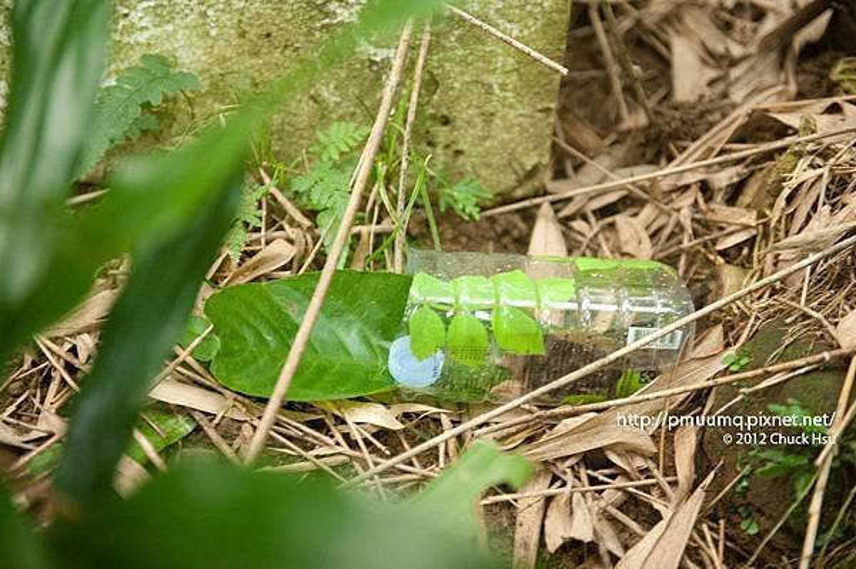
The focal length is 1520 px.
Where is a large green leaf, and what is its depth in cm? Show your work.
Position in the image: (139, 344)
Edge pixels: (64, 495), (233, 173)
Span in the image = sqrt((233 - 64)^2 + (495 - 173)^2) = 364 px
Physical span: about 12.8 cm
Distance = focal length * physical span / span in the image = 1520 * 12.8 / 364 = 53.5 cm
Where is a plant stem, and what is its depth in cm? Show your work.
Position in the image: (334, 251)
Edge pixels: (248, 461), (411, 20)
Span in the image = sqrt((411 - 248)^2 + (461 - 20)^2) = 470 px
Physical span: about 19.9 cm
Distance = focal length * physical span / span in the image = 1520 * 19.9 / 470 = 64.4 cm
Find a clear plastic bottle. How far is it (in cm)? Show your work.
Position in the image: (532, 325)
Edge pixels: (393, 345), (692, 308)
Span in the image = sqrt((692 - 393)^2 + (345 - 308)^2) = 301 px
Physical span: about 15.9 cm
Distance = focal length * physical span / span in the image = 1520 * 15.9 / 301 = 80.3 cm
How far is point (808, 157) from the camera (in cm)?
82.1
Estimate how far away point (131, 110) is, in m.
0.79
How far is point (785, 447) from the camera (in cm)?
69.7
